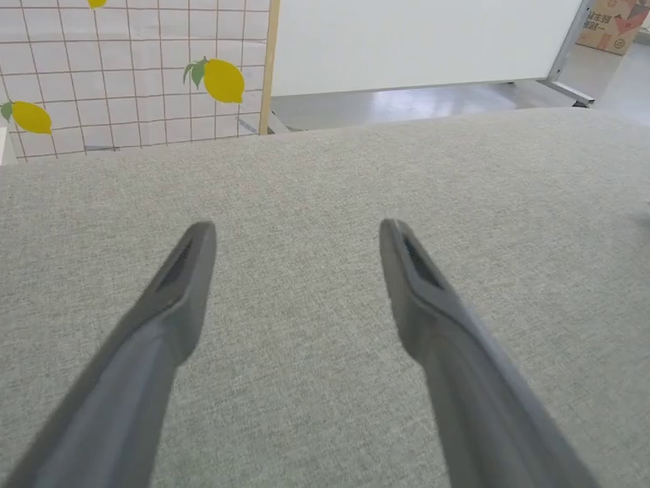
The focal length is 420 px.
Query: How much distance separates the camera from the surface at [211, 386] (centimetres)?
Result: 16.4 cm
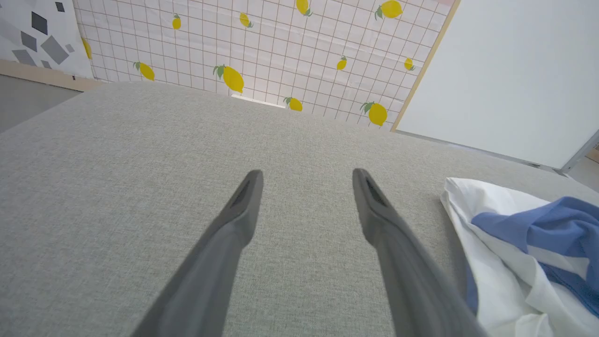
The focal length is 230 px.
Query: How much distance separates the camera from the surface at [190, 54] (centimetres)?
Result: 85.7 cm
